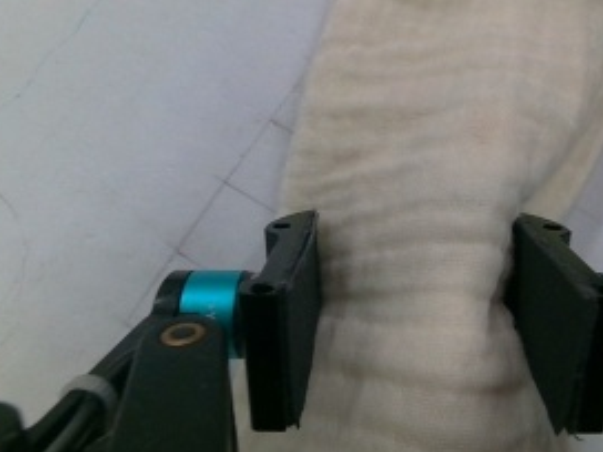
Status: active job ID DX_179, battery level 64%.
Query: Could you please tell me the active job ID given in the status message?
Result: The active job ID is DX_179.
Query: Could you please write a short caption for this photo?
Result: A black gripper is positioned with its jaws on either side of a cream-coloured cloth on a pale surface.
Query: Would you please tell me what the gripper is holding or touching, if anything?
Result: Apparently a piece of cream fabric
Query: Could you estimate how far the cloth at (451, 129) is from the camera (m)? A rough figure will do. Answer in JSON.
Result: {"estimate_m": 0.09}
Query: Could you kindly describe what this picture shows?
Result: A close-up view shows two black gripper jaws, one beside a shiny blue-green cylindrical part, around a wrinkled beige cloth lying over a whitish surface with thin dark lines.
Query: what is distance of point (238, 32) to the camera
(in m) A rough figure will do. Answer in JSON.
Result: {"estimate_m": 0.13}
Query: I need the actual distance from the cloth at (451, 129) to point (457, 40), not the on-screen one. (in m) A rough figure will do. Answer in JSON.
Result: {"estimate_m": 0.02}
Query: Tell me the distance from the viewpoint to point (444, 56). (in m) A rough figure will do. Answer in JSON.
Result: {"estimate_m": 0.09}
